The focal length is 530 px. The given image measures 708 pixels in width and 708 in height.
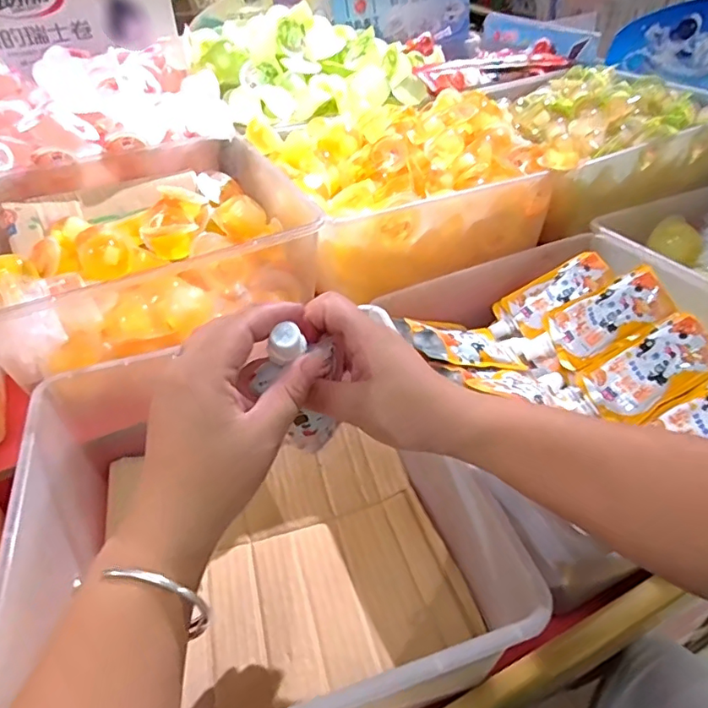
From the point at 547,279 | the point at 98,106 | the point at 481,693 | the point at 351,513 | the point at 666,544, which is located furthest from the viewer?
the point at 98,106

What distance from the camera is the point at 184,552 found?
8.96 inches

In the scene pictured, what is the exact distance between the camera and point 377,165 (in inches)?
24.57

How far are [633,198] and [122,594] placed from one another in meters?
0.718

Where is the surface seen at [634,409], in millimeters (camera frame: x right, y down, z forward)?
(228, 45, 432)

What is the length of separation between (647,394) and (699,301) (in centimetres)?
14.5

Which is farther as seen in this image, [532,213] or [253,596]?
[532,213]

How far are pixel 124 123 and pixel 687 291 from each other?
0.663 metres

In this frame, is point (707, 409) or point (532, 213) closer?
point (707, 409)

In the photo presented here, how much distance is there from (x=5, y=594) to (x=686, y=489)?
373mm

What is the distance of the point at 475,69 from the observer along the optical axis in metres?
0.799

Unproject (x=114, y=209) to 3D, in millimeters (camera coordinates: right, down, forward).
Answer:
(-279, -168, 617)

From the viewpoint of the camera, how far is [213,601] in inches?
16.04

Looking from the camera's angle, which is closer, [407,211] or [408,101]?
[407,211]

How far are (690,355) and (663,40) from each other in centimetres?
62.1

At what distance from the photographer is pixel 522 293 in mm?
564

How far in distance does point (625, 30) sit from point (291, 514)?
877 millimetres

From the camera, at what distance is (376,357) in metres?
0.289

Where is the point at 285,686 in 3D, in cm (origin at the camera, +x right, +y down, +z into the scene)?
(-4.6, 22.3, 35.5)

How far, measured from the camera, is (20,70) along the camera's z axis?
750 mm

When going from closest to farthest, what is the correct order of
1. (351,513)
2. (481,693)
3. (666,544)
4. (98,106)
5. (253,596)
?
(666,544) → (481,693) → (253,596) → (351,513) → (98,106)

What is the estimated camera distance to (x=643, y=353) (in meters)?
0.441

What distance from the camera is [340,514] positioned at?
46.8 centimetres
